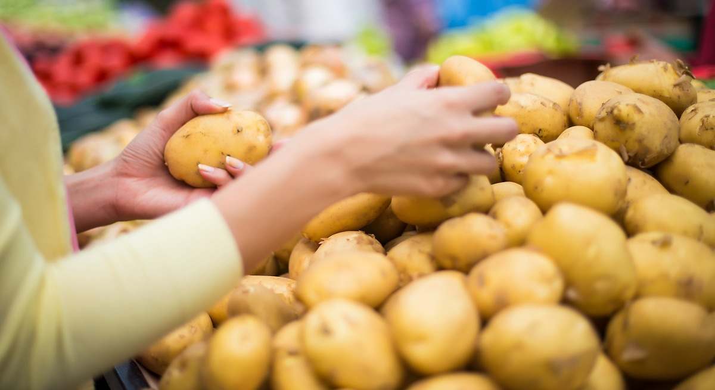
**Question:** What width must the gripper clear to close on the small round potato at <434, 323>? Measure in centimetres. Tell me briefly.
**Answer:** About 6.6 cm.

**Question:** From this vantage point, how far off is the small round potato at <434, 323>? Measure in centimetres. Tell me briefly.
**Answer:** 49.9 cm from the camera.

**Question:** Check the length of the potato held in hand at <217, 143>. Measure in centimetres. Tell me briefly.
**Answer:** 11.0 cm end to end.

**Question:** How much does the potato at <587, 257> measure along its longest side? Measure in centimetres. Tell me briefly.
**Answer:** 8.3 cm.

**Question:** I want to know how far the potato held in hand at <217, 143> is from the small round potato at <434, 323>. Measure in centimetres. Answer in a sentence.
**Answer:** It's about 35.7 cm.

